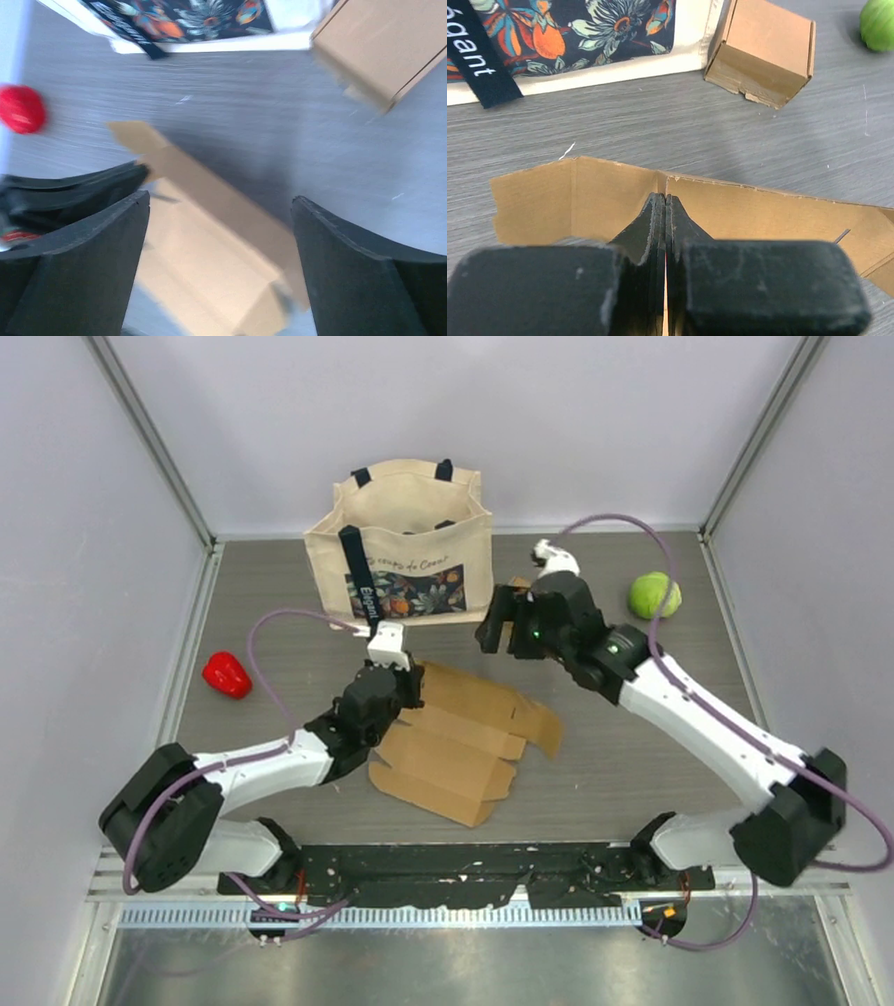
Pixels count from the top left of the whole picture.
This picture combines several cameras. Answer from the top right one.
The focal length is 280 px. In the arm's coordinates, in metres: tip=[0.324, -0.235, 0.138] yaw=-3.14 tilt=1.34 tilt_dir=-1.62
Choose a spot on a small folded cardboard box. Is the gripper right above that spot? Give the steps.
Small folded cardboard box: pixel (764, 53)
Going straight down, the gripper lands at: (639, 244)
Gap right in the image ≈ 0.124 m
Gap up in the image ≈ 0.202 m
Image right, in the arm's axes = (cos(yaw), sin(yaw)) = (cos(-3.14), sin(-3.14)) = (-1.000, -0.002)
Image up, in the arm's axes = (-sin(yaw), cos(yaw)) = (0.002, -1.000)
Move = gap right · image right + gap up · image up = 0.124 · (-1.000, -0.002) + 0.202 · (0.002, -1.000) = (-0.124, -0.202) m
Goal = tip + move = (0.324, -0.235) + (-0.124, -0.202) = (0.200, -0.437) m
Length of the move = √((-0.124)² + (-0.202)²) = 0.237 m
Lined up (within 0.02 m)? 0.237 ≥ 0.02, so no
